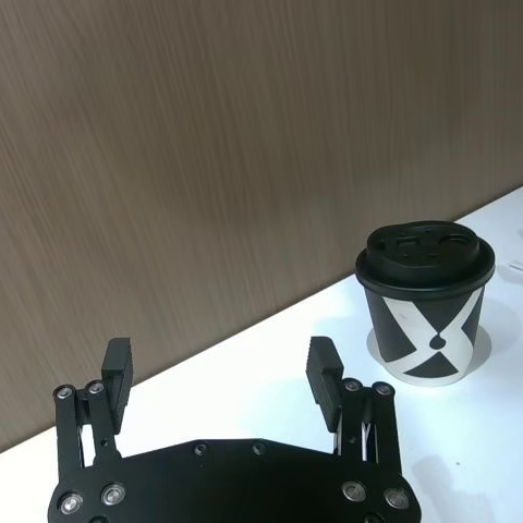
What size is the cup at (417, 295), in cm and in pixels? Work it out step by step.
True size: about 12.3 cm
Endpoints: (397, 377), (436, 221)
Size in pixels = sqrt((436 - 397)^2 + (377 - 221)^2) = 161 px
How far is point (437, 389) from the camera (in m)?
0.320
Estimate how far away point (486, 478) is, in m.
0.253
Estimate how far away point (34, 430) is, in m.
0.394
